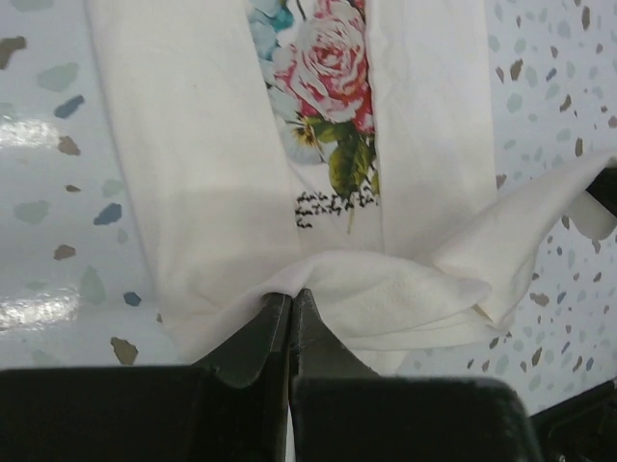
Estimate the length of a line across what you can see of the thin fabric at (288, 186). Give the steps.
Actual size ≈ 24.2 cm
Opposite edges: (128, 186), (585, 186)
Size in the image = 585 - 128 = 457 px
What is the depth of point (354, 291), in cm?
16.7
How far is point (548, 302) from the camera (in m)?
0.37
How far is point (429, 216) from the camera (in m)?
0.29
